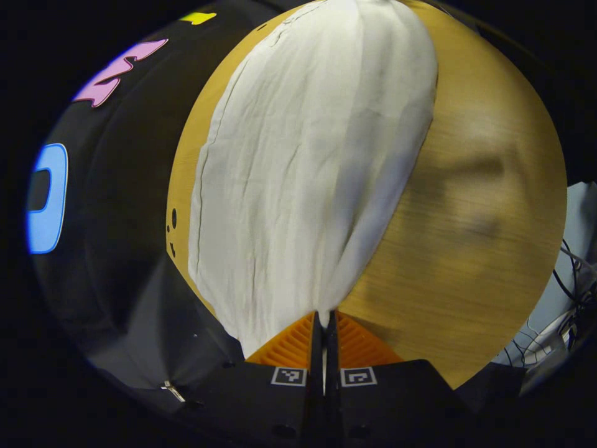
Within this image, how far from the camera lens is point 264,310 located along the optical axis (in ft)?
0.619

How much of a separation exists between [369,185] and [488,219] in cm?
7.5

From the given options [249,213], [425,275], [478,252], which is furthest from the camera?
[249,213]

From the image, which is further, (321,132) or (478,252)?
(321,132)

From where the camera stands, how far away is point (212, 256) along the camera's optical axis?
26.5 centimetres

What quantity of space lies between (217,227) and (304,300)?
0.163 m

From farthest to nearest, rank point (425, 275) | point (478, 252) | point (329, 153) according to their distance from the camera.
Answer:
point (329, 153), point (425, 275), point (478, 252)

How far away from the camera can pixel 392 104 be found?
9.7cm

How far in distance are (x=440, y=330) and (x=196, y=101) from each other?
2.702 feet

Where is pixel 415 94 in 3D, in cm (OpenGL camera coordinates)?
(6.9, 9.5, -8.4)

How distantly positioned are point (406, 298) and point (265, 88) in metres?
0.278

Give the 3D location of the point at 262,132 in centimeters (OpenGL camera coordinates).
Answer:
(-4.1, 10.9, -18.8)

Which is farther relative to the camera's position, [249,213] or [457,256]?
[249,213]

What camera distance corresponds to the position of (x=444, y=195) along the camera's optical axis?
0.086 metres

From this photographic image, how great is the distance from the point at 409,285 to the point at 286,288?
102 millimetres

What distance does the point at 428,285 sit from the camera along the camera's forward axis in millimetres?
93

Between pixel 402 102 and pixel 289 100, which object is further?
pixel 289 100

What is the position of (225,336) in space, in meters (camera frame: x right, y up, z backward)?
(-0.258, -0.415, -0.533)

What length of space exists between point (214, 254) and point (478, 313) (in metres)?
0.293

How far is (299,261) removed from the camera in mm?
153

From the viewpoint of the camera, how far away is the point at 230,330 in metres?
0.246

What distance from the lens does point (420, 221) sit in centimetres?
9.7

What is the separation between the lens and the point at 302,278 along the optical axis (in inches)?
5.97
